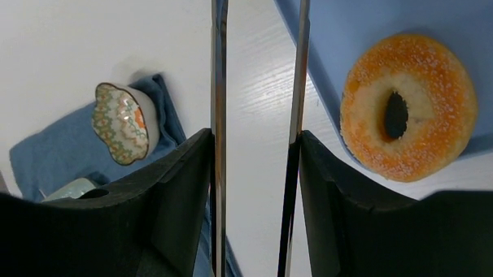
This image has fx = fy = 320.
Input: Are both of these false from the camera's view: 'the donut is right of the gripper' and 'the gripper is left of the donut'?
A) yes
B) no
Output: B) no
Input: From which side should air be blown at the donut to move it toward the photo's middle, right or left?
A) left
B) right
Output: B) right
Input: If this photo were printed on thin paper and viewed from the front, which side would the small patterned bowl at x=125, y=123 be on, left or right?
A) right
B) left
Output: B) left
